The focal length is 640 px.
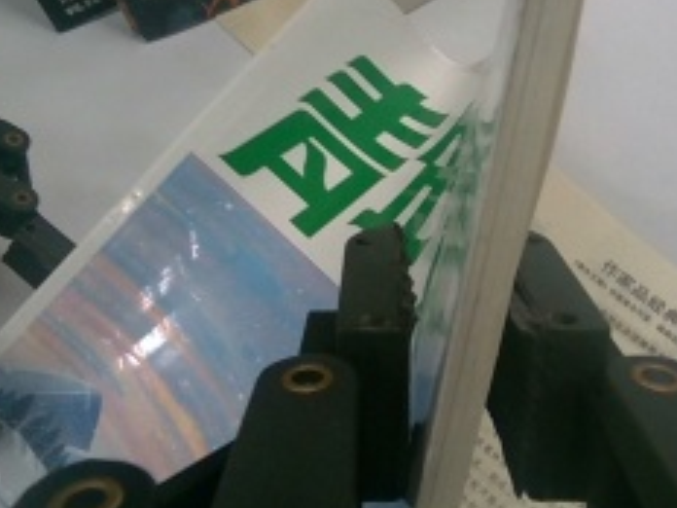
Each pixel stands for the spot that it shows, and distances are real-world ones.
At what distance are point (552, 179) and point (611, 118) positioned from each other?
0.142ft

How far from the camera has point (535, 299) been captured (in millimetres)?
81

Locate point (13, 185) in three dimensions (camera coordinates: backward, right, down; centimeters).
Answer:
(-21.3, -10.5, -2.2)

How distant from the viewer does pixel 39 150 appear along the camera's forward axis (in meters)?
0.319

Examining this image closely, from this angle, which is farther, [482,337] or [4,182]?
[4,182]

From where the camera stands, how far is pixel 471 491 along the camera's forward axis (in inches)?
7.28

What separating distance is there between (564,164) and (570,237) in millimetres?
37

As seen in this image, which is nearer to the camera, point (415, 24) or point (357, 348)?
point (357, 348)

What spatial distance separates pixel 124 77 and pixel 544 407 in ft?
1.052

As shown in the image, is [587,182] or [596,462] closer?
[596,462]

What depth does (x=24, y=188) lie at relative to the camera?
21.5 cm

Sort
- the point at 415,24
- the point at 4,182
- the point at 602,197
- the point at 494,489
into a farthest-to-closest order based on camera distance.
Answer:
1. the point at 415,24
2. the point at 602,197
3. the point at 4,182
4. the point at 494,489

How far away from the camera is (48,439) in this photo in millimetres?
190

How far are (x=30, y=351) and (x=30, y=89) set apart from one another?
0.689ft

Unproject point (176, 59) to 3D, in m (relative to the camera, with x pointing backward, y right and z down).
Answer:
(-0.343, -0.085, -0.104)

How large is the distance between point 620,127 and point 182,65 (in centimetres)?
22.1

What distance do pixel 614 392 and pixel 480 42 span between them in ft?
0.871

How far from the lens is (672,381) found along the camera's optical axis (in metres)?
0.070

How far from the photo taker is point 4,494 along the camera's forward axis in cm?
18.8

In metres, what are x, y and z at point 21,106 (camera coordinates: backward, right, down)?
(-0.344, -0.166, -0.078)

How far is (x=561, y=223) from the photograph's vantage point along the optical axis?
0.761 ft

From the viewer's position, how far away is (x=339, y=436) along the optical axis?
6.3 cm

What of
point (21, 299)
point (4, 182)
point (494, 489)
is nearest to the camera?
point (494, 489)
